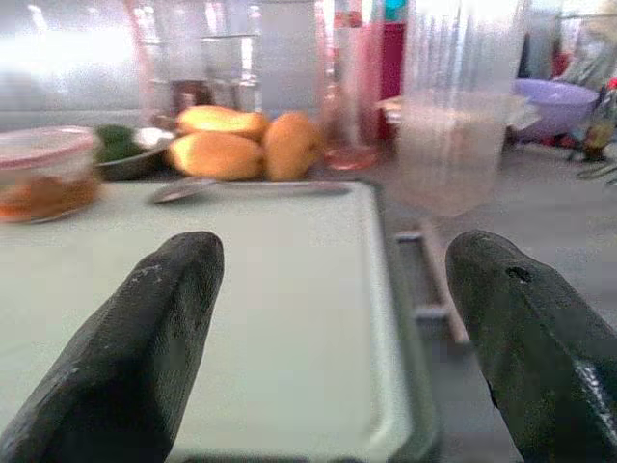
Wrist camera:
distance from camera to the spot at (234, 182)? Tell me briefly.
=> From where the picture was taken, the spot at (234, 182) is about 38.0cm away.
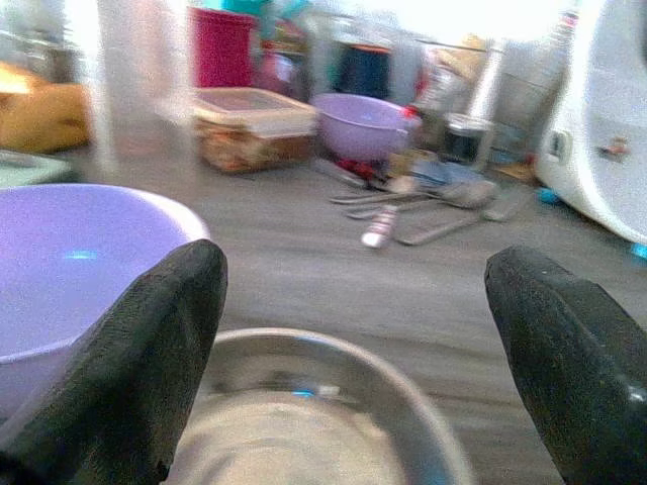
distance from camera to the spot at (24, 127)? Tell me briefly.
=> From where the picture was taken, the spot at (24, 127) is about 40.4cm away.
